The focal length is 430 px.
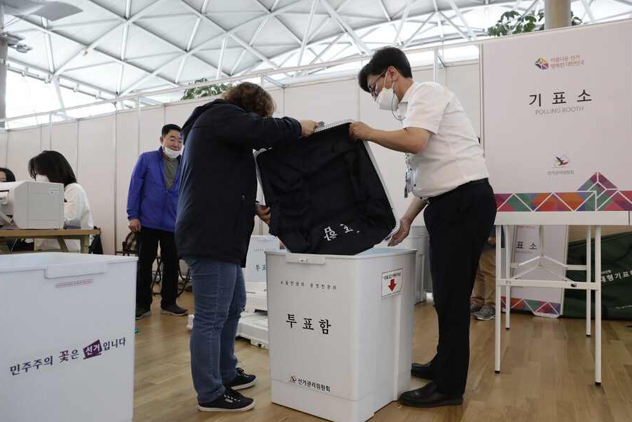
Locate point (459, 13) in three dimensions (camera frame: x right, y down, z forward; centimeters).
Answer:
(351, -484, 1060)

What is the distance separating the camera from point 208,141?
1667 mm

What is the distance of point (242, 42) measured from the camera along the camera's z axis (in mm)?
11929

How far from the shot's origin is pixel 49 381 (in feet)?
3.60

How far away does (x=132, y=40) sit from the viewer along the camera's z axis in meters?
10.9

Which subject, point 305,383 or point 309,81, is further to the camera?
point 309,81

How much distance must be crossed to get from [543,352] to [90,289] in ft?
8.01

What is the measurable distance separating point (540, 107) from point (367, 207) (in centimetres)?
112

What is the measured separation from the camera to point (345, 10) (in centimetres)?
1151

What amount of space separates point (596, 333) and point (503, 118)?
112 cm

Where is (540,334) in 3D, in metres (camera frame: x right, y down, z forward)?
(1.54, 0.85, 2.94)

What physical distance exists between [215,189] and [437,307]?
1021 mm

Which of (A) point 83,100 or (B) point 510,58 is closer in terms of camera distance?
(B) point 510,58

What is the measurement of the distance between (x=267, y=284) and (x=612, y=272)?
313cm

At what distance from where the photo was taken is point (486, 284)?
365cm

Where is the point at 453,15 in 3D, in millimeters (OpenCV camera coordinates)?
(3739, -5290, 11762)

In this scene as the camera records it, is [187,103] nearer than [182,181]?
No

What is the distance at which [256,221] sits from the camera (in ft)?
16.1

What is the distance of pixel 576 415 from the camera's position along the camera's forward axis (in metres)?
1.65

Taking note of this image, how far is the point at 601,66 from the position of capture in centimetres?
207

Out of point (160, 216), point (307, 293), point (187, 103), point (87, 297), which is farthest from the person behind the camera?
point (187, 103)

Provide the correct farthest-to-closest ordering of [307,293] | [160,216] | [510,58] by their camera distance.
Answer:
[160,216] > [510,58] > [307,293]

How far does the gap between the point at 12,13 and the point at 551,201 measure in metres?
9.25
